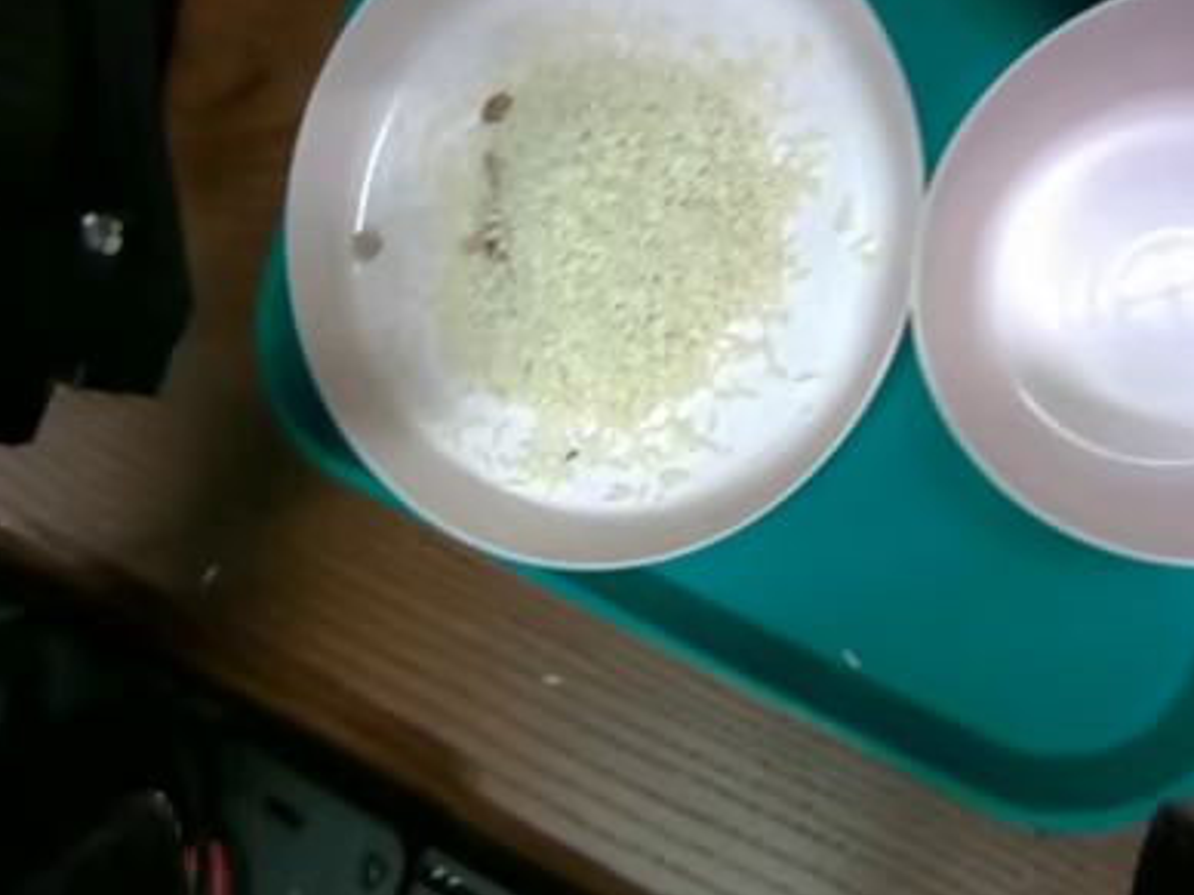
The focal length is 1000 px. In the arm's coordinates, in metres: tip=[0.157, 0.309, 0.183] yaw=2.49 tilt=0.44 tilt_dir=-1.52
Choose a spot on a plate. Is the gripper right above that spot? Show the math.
Plate: at (604, 229)
Spot straight below the gripper: (861, 551)
Error right in the picture ≈ -0.069 m
Error up in the picture ≈ 0.087 m
Picture right, in the arm's axes = (cos(yaw), sin(yaw)) = (cos(2.49), sin(2.49)) = (-0.795, 0.606)
Picture up, in the arm's axes = (-sin(yaw), cos(yaw)) = (-0.606, -0.795)
Move = error right × picture right + error up × picture up = -0.069 × (-0.795, 0.606) + 0.087 × (-0.606, -0.795) = (0.002, -0.111) m
Goal = tip + move = (0.157, 0.309) + (0.002, -0.111) = (0.159, 0.198) m
Length of the move = √(0.002² + (-0.111)²) = 0.111 m
Lined up (within 0.02 m)? 0.111 ≥ 0.02, so no
